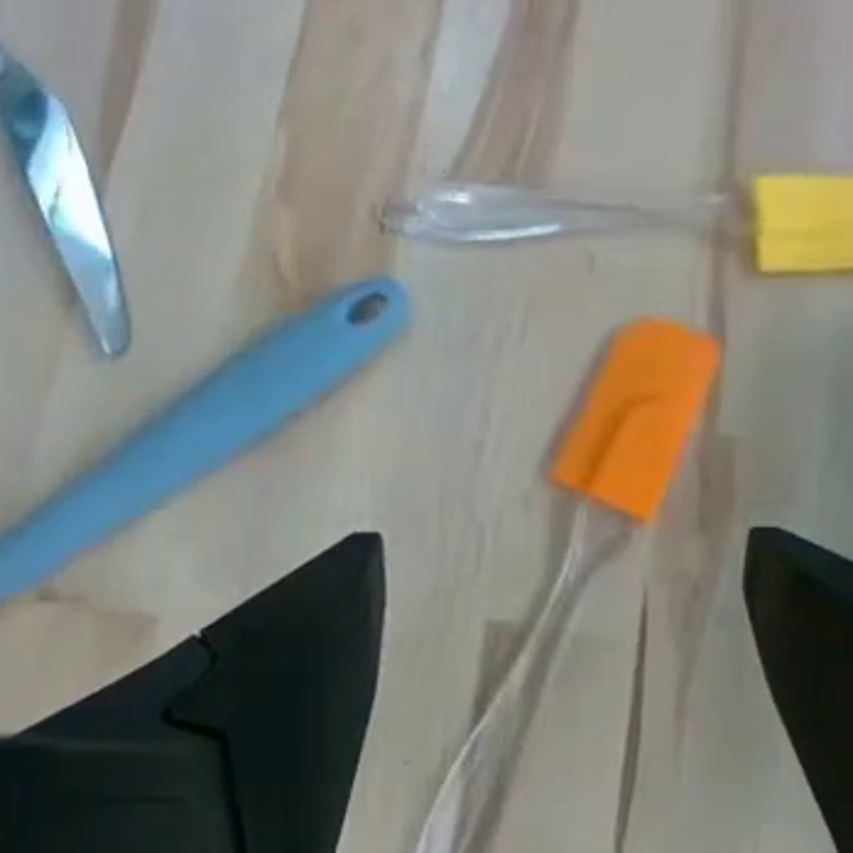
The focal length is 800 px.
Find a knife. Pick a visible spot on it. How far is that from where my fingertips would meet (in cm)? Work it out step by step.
Where the fingertips would meet: at (583, 571), depth ≈ 10.9 cm
Knife: at (33, 113), depth ≈ 23.3 cm
Forward = object depth - fingertip depth = 23.3 - 10.9 = 12.4 cm
Right of the fingertips ≈ -15.0 cm
Down from the fingertips ≈ -11.3 cm
Straight-line distance = sqrt(forward^2 + right^2 + down^2) = sqrt(12.4^2 + (-15.0)^2 + (-11.3)^2) = 22.5 cm
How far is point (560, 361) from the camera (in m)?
0.24
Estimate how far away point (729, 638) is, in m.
0.23
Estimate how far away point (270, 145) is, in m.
0.24
